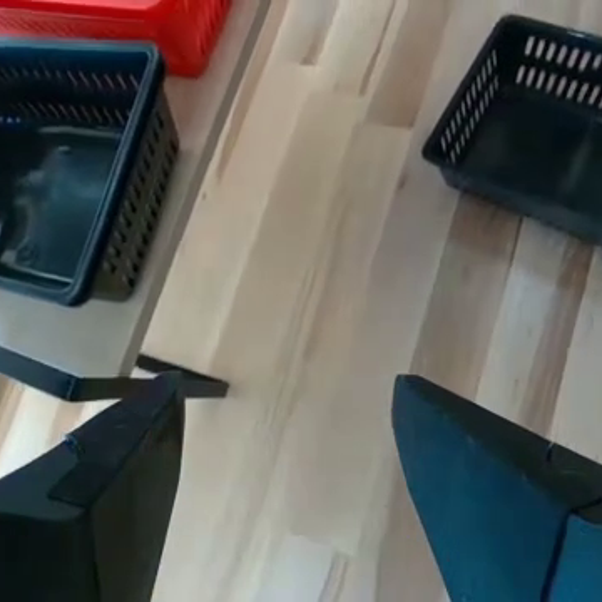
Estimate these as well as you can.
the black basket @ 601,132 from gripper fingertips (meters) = 0.364
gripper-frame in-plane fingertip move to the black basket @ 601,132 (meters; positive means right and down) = (0.225, -0.042)
